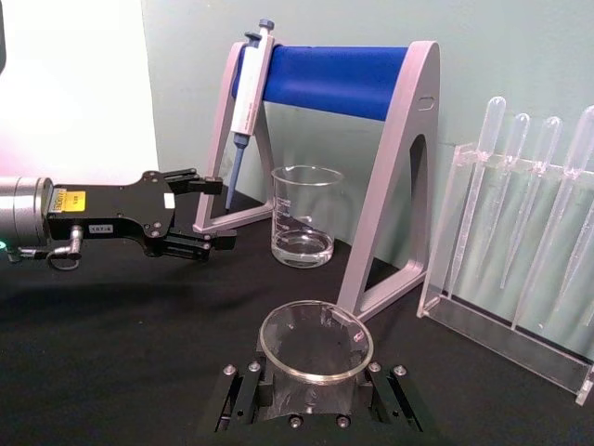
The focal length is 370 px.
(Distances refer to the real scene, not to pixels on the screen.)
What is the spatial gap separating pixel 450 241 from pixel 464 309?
3.27 inches

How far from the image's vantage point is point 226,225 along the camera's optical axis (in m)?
0.57

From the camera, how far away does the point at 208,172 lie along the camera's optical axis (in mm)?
534

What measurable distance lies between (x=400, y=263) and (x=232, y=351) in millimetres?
264

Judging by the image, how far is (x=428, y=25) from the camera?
392 millimetres

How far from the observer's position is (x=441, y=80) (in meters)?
0.40

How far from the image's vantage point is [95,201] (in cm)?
30.2

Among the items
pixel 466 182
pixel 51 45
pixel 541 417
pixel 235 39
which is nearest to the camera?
pixel 541 417

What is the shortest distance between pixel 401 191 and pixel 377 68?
0.17 m

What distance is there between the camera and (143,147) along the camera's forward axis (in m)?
1.02

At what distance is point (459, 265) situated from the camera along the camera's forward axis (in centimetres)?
42.1

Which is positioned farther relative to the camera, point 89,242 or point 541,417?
point 89,242

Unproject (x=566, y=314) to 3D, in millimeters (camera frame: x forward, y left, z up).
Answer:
(359, -270, -91)

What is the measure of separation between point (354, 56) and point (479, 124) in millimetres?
149

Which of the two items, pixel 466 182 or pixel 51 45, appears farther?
pixel 51 45

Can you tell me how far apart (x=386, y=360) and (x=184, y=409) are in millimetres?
180

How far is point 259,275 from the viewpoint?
45.9 cm

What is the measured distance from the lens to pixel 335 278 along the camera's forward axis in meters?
0.46

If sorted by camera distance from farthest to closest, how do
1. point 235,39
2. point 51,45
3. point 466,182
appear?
point 51,45 → point 235,39 → point 466,182

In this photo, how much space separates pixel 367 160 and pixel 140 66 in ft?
2.41

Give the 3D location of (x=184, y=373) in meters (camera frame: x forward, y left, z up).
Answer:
(0.308, 0.094, -0.128)

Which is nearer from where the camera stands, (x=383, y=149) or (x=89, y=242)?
(x=383, y=149)

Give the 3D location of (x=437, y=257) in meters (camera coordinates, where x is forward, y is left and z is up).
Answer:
(0.377, -0.148, -0.036)
